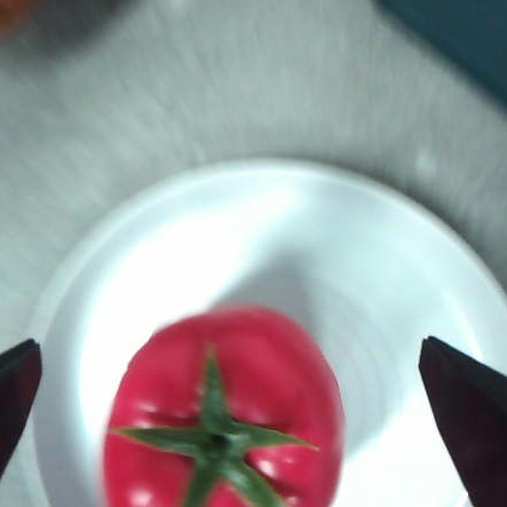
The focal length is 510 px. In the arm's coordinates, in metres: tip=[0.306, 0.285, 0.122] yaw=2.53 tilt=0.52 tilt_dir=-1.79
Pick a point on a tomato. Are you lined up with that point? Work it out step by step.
Tomato: at (224, 410)
Going straight down, the gripper lands at: (252, 343)
Error right in the image ≈ -0.006 m
Error up in the image ≈ -0.018 m
Image right, in the arm's axes = (cos(yaw), sin(yaw)) = (cos(2.53), sin(2.53)) = (-0.819, 0.574)
Image up, in the arm's axes = (-sin(yaw), cos(yaw)) = (-0.574, -0.819)
Move = error right · image right + error up · image up = -0.006 · (-0.819, 0.574) + (-0.018) · (-0.574, -0.819) = (0.015, 0.011) m
Target = tip + move = (0.306, 0.285) + (0.015, 0.011) = (0.321, 0.296) m
Distance to move = √(0.015² + 0.011²) = 0.019 m
Lined up (within 0.02 m)? 0.019 < 0.02, so yes
